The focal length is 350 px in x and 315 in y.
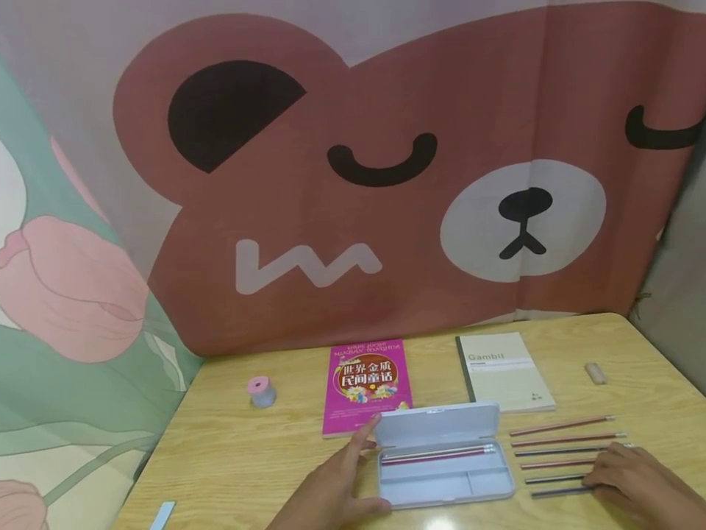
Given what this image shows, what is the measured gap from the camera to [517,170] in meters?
0.597

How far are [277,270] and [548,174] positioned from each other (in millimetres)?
546

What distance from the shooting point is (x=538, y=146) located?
22.63 inches

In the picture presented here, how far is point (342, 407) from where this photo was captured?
26.12 inches

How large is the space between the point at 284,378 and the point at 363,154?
54.2 centimetres

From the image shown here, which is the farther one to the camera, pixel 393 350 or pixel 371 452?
pixel 393 350

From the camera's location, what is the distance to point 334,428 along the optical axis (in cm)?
62.9

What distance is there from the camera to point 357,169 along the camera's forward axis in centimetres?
59.2

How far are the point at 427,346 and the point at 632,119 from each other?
61.1 cm

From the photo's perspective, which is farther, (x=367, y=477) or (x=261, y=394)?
(x=261, y=394)

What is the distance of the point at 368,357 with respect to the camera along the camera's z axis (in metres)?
0.755

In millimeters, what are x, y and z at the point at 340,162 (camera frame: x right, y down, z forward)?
(-21, -189, 584)

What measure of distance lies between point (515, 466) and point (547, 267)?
0.423 meters

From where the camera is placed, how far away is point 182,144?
1.871 ft

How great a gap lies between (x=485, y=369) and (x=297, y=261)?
1.472 ft

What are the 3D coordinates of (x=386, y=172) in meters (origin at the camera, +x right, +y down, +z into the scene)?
(0.059, -0.178, 0.600)

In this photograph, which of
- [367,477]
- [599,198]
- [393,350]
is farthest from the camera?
[393,350]

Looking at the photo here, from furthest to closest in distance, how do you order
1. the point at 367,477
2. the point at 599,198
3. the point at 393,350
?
the point at 393,350, the point at 599,198, the point at 367,477

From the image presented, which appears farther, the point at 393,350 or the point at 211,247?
the point at 393,350

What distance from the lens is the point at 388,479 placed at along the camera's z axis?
1.750 ft

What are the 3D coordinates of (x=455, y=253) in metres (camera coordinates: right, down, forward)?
(0.210, -0.027, 0.695)

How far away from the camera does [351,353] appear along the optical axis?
78.2 cm

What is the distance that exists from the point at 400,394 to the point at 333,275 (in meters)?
0.289
